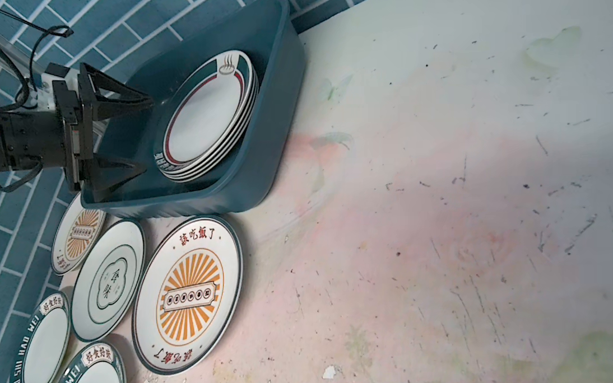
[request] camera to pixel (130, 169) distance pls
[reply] 45.5 cm.
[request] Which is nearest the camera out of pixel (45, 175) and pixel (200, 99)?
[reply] Pixel (200, 99).
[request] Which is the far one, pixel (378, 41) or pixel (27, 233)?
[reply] Pixel (27, 233).
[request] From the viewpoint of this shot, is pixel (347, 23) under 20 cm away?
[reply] No.
